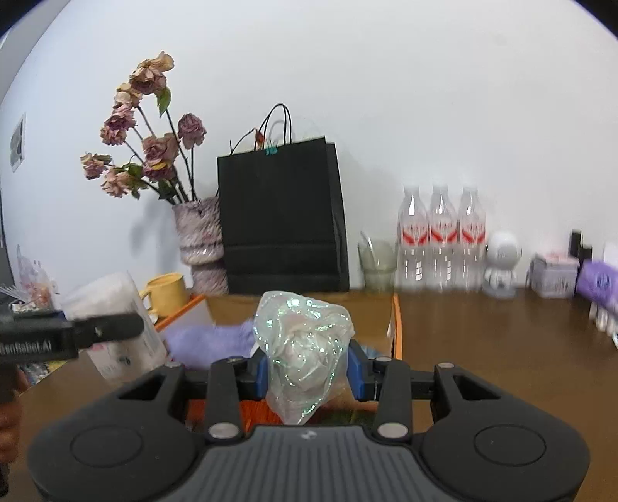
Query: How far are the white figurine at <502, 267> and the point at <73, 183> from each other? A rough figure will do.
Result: 1515 millimetres
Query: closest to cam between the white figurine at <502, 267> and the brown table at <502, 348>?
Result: The brown table
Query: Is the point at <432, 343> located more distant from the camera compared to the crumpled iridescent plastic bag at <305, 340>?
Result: Yep
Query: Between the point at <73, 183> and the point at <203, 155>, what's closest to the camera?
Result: The point at <203, 155>
